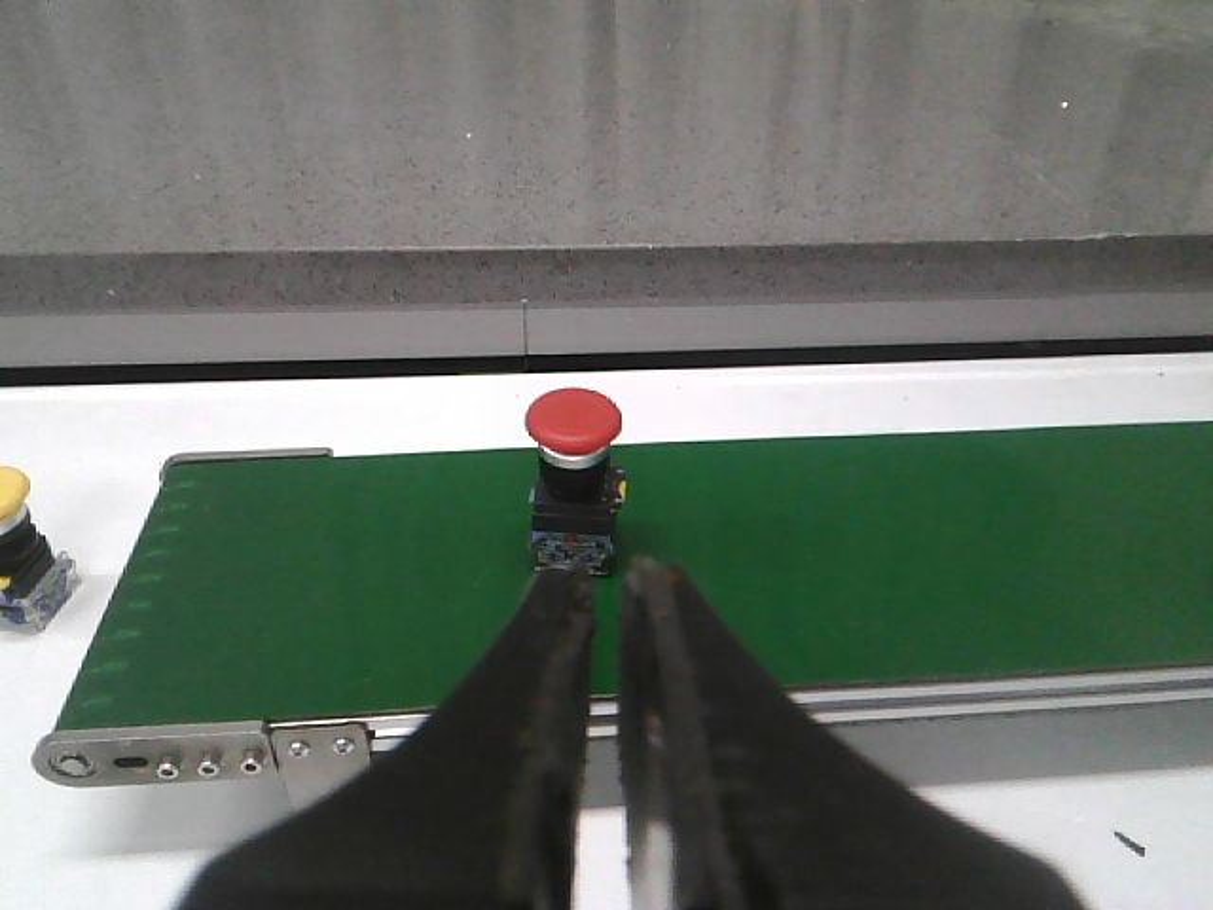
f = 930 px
Prompt: To set a sponge in the same half of the image as the yellow button located at x=14, y=484, should the robot put it in the right or left half?
Response: left

Prompt: If this image were shown on a transparent display and viewed from its back, is the round red button located at x=571, y=421 to the left or right of the yellow button located at x=14, y=484?
Response: left

